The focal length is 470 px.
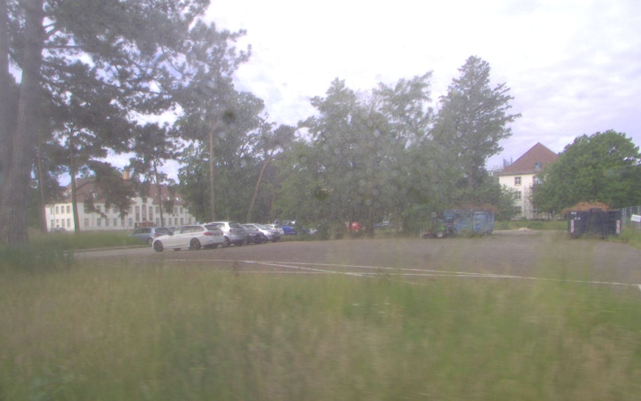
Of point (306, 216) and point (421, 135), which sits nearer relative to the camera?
point (421, 135)

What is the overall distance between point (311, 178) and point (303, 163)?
6.13 ft

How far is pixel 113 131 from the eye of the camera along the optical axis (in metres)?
17.2

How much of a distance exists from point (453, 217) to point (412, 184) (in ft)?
15.1

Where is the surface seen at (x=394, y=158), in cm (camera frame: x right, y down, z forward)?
(475, -262, 3117)

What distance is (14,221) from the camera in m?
13.1

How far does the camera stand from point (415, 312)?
4.85 metres

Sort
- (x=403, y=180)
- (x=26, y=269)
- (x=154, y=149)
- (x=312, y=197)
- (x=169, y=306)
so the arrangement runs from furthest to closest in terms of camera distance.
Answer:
(x=312, y=197)
(x=403, y=180)
(x=154, y=149)
(x=26, y=269)
(x=169, y=306)

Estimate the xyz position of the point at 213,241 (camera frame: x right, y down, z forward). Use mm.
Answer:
(-5954, 2176, 25412)

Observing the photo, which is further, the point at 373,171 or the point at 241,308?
the point at 373,171

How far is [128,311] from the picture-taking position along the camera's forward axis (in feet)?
15.0

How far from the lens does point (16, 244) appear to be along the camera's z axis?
11.3 meters

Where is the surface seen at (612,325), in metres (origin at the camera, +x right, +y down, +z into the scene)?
(2.45, 1.02, 4.08)

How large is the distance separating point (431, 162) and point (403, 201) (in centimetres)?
275

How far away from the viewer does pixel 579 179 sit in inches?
2778

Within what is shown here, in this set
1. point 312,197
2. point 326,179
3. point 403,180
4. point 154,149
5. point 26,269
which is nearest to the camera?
point 26,269

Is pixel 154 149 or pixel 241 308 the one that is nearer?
pixel 241 308

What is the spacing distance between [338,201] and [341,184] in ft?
9.58

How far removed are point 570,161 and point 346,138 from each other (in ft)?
175

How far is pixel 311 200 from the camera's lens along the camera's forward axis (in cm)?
3015

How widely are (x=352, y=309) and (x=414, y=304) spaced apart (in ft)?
2.53

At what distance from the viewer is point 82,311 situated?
493cm

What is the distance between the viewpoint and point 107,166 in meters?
42.0
